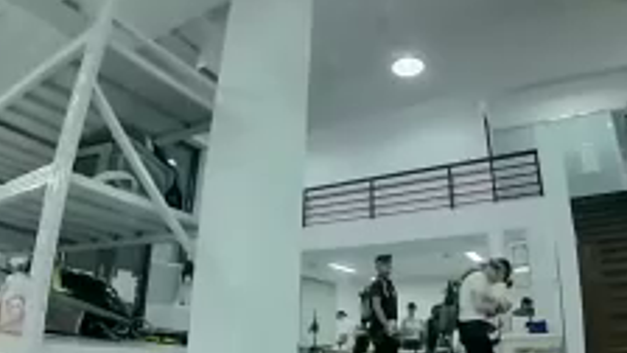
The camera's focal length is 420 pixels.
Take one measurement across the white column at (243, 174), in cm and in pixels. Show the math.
Real size ~ 30.1 cm
Edges: (206, 173), (304, 178)
Apparent size = sqrt((304 - 206)**2 + (178 - 173)**2) = 98 px
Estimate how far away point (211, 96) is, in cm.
140.3
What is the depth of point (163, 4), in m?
2.01
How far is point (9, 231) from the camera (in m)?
1.53
